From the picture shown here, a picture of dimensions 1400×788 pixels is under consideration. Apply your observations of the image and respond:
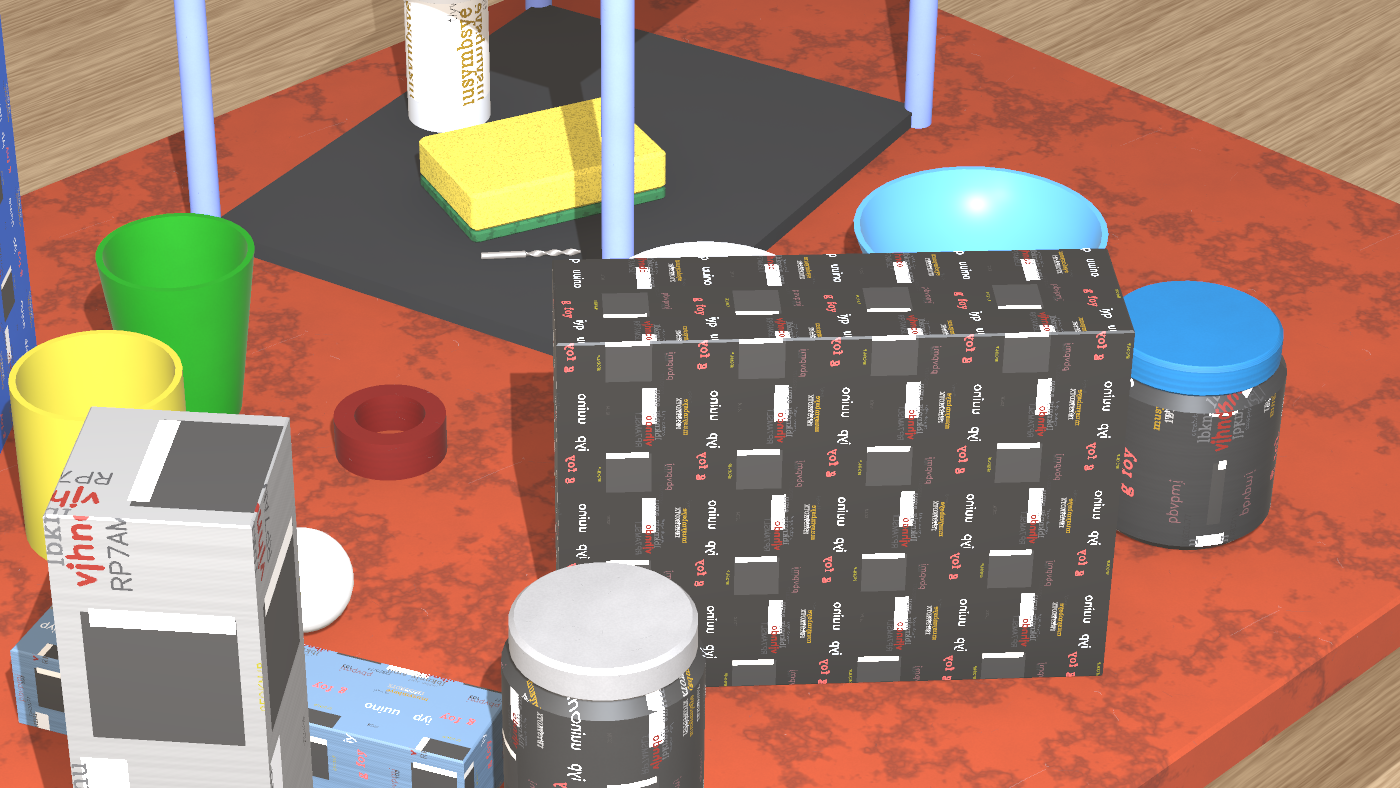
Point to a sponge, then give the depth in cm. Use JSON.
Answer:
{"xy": [530, 170], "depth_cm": 166.4}

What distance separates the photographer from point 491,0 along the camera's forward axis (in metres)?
3.823

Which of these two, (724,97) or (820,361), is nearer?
(820,361)

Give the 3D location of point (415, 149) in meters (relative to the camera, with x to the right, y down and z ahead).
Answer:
(-0.148, -0.127, 1.739)

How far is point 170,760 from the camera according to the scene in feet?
3.833

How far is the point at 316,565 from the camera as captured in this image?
1.373 m

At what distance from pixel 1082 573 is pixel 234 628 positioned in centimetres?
37.9

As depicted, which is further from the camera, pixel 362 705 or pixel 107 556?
pixel 362 705

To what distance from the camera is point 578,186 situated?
1668 millimetres

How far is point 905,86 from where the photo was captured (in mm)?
1779

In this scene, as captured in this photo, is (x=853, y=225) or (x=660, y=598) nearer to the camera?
(x=660, y=598)

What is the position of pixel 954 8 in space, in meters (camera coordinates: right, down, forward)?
(0.290, -0.440, 3.820)

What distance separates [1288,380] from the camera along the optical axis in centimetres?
157.5

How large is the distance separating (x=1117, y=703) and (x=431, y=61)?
56.6cm

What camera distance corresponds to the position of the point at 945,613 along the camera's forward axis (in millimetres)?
1356

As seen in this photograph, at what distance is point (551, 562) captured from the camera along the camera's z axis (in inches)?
56.80

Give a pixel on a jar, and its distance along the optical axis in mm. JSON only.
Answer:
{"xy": [603, 682], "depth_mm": 1199}

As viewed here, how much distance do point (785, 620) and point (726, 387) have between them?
11.5cm

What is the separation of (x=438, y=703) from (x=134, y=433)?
0.198 meters
